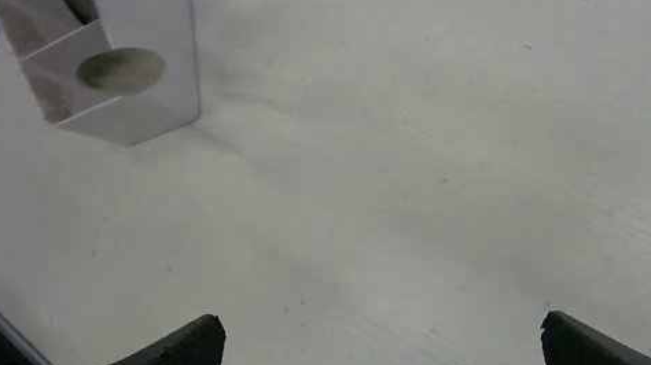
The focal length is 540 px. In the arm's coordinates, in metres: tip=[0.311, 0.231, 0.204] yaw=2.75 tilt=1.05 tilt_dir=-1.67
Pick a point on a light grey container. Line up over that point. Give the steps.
Light grey container: pixel (131, 4)
Spot straight below the gripper: (528, 307)
Offset right in the image ~ -0.264 m
Offset up in the image ~ 0.217 m
Image right, in the arm's axes = (cos(yaw), sin(yaw)) = (cos(2.75), sin(2.75)) = (-0.924, 0.382)
Image up, in the arm's axes = (-sin(yaw), cos(yaw)) = (-0.382, -0.924)
Move = offset right * image right + offset up * image up = -0.264 * (-0.924, 0.382) + 0.217 * (-0.382, -0.924) = (0.161, -0.301) m
Goal = tip + move = (0.311, 0.231) + (0.161, -0.301) = (0.472, -0.070) m
Length of the move = sqrt(0.161**2 + (-0.301)**2) = 0.341 m
Lined up to begin with (within 0.02 m)? 0.341 >= 0.02, so no
